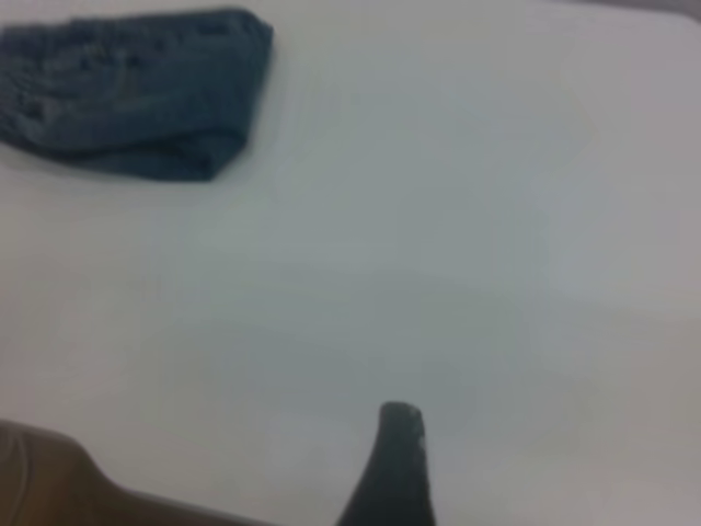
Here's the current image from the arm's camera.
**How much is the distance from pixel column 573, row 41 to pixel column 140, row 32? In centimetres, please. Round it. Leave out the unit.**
42

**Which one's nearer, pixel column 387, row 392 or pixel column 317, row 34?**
pixel column 387, row 392

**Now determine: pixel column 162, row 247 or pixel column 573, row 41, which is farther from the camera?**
pixel column 573, row 41

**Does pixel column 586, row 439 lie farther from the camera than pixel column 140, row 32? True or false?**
False.

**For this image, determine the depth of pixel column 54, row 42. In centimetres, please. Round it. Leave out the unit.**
65

